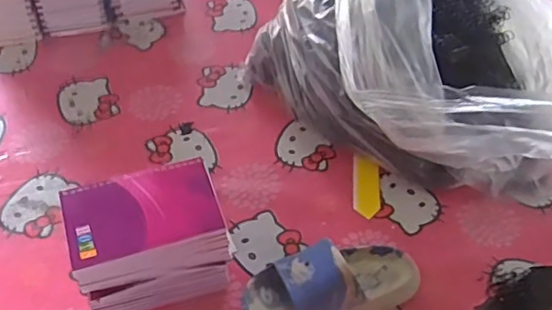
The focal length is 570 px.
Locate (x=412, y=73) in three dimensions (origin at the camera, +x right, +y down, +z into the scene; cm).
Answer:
(14.2, -8.5, 59.9)

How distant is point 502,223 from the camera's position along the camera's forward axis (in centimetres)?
64.1

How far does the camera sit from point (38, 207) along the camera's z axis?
0.623 meters

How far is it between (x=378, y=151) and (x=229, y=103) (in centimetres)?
20.8

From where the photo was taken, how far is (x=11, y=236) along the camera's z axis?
60.1 centimetres

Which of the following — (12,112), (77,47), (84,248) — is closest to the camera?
(84,248)

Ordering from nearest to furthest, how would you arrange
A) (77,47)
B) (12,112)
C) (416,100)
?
(416,100) → (12,112) → (77,47)

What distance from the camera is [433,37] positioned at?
0.588 meters

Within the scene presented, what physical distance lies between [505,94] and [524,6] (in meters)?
0.154

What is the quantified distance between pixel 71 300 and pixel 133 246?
13.8 centimetres

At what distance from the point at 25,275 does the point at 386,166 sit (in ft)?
1.335

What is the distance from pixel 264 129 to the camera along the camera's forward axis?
2.340 ft

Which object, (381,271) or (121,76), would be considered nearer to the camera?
(381,271)

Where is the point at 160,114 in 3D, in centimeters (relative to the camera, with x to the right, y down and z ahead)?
(-14.7, -5.2, 71.8)

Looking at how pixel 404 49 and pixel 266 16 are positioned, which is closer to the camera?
pixel 404 49

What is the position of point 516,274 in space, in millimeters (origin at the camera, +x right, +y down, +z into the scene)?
(248, 123, 597)

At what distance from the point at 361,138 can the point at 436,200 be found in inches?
4.40

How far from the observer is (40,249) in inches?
23.35

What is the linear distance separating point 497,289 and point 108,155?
45.5 cm

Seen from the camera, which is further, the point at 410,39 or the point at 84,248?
the point at 410,39

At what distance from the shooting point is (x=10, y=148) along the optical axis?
2.209 feet

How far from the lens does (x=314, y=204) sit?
643 mm

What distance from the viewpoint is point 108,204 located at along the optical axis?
1.608ft
